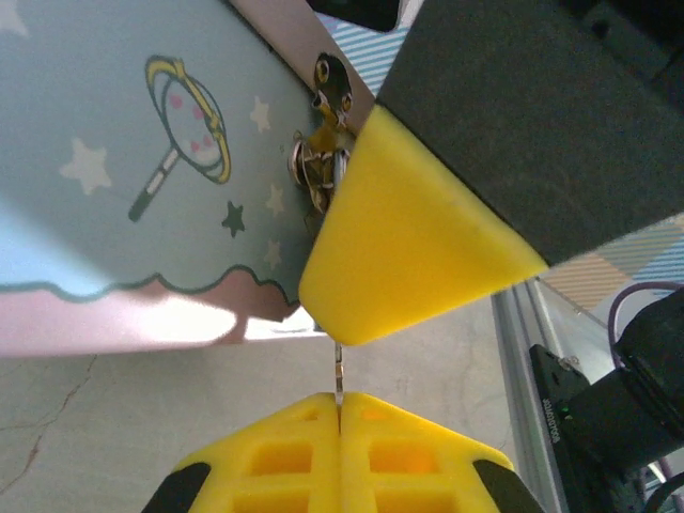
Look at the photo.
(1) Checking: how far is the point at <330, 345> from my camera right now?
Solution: About 26.4 cm.
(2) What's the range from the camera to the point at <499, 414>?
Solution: The point at <499, 414> sits about 31.0 cm away.
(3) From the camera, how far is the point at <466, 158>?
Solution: The point at <466, 158> sits about 6.1 cm away.
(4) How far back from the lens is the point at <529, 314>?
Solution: I'd say 48.8 cm.
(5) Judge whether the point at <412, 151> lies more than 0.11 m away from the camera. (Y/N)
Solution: N
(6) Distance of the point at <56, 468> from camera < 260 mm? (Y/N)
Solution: Y
